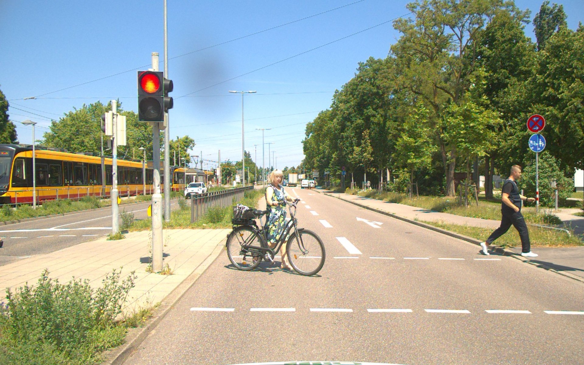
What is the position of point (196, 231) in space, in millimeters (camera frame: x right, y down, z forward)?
(-2784, 1394, 13702)

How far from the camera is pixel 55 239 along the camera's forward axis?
533 inches

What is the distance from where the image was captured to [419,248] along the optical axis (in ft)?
36.5

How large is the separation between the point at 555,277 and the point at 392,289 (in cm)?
300

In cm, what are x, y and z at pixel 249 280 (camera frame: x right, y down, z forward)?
(-73, 148, 755)

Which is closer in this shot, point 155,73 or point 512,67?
point 155,73

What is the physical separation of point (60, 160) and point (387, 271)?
93.9 ft

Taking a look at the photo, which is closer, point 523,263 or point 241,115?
point 523,263

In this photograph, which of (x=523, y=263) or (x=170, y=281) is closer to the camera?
(x=170, y=281)

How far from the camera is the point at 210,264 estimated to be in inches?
342

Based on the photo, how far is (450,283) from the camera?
7.45 m

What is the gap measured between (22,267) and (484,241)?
8.90m

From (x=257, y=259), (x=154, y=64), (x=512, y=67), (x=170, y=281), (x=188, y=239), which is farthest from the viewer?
(x=512, y=67)

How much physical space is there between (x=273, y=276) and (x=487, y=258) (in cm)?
473

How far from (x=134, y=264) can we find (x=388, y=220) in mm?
12908

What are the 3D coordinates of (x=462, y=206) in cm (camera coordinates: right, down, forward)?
(718, 110, 2123)

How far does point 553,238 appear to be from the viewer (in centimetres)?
1108

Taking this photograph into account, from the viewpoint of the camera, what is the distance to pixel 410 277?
784 cm

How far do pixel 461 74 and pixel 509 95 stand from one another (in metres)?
3.63

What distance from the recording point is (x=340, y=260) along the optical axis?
9.41 meters

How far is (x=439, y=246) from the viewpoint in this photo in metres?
11.6

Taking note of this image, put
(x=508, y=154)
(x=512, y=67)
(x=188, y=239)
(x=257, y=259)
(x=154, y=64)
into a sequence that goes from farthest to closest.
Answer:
(x=512, y=67) → (x=508, y=154) → (x=188, y=239) → (x=257, y=259) → (x=154, y=64)

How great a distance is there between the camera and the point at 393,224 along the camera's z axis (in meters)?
17.5
